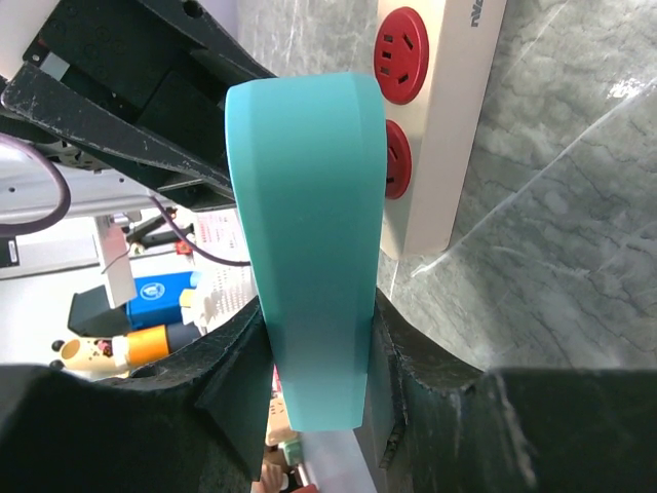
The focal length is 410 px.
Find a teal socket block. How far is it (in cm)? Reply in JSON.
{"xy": [306, 144], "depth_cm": 7.4}
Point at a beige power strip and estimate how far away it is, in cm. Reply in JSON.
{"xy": [438, 120], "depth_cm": 16.4}
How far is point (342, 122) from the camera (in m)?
0.075
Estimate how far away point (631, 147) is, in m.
0.115
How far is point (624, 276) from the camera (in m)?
0.123
